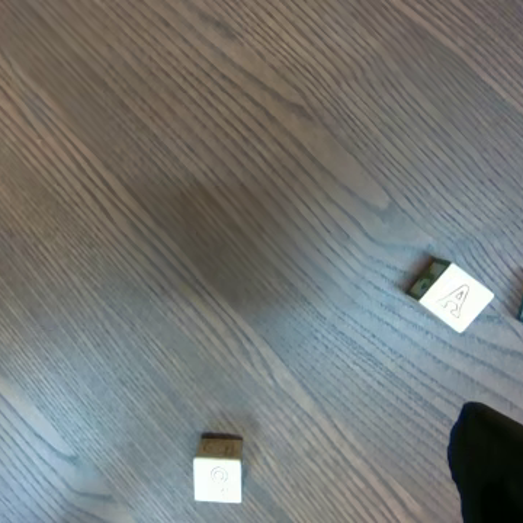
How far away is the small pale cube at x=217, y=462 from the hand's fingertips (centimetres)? about 22.8 cm
